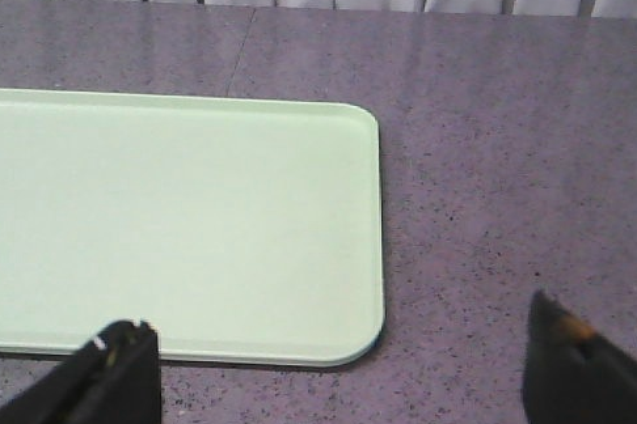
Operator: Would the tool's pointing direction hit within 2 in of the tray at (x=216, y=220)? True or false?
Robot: False
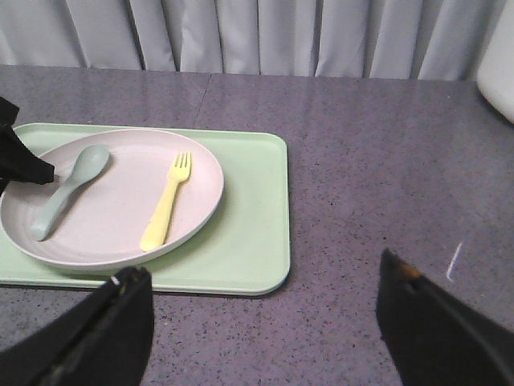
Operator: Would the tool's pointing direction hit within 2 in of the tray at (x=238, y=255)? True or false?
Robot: False
